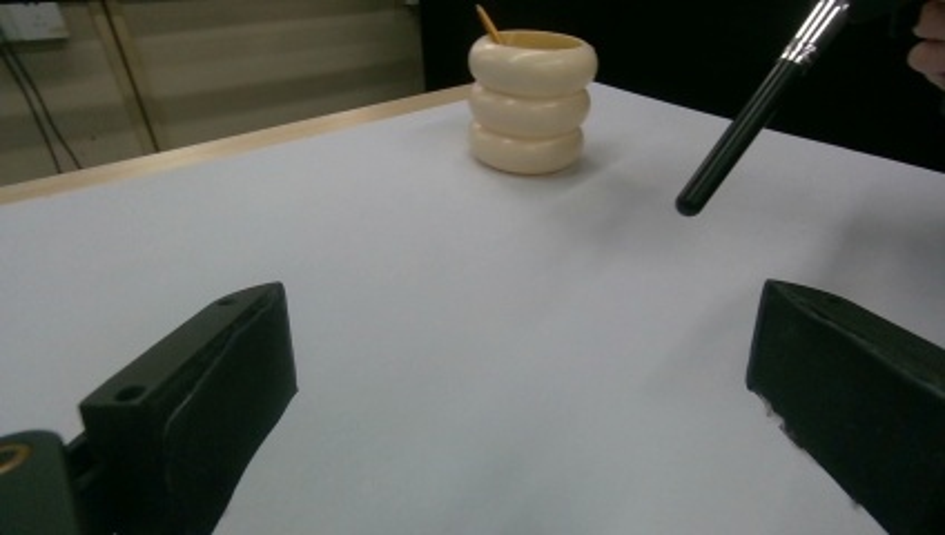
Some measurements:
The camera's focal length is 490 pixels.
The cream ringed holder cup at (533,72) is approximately 98 millimeters in width.
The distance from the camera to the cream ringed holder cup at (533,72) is 358 millimeters.
